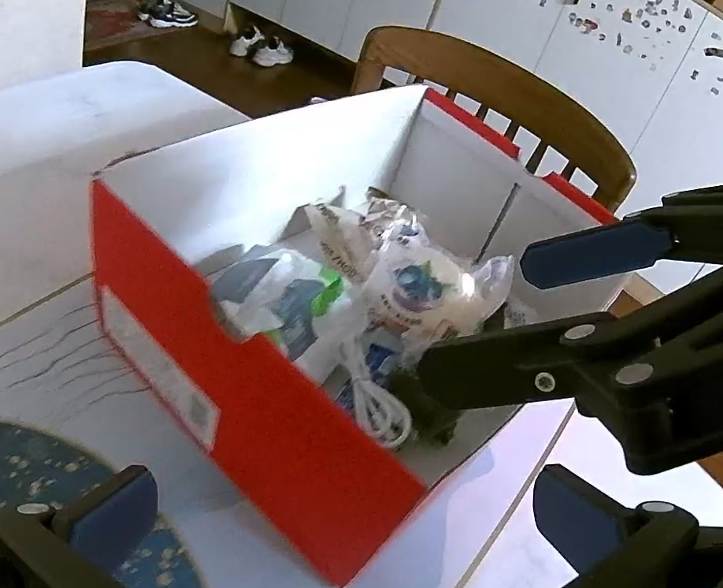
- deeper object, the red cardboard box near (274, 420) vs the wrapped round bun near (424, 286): The wrapped round bun
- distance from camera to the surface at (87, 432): 0.3 m
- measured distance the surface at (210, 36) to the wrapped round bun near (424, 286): 2.6 m
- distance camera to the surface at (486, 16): 1.8 m
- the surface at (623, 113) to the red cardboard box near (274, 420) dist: 1.8 m
